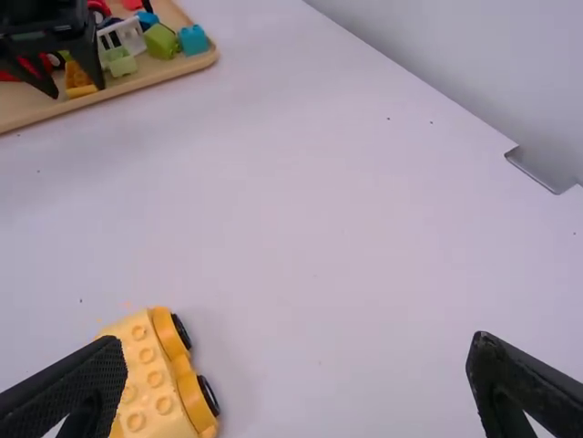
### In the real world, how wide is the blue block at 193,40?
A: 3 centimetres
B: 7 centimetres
A: 3 centimetres

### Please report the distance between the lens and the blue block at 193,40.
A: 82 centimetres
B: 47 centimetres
B: 47 centimetres

